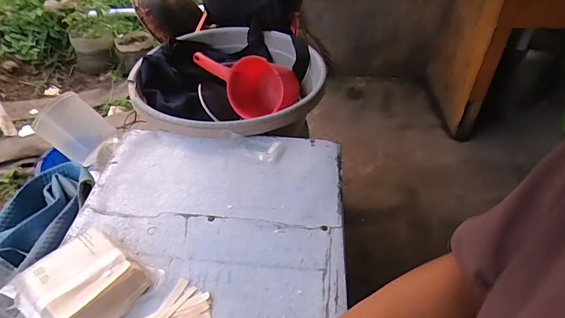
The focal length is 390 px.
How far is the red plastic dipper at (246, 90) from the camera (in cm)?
91.3
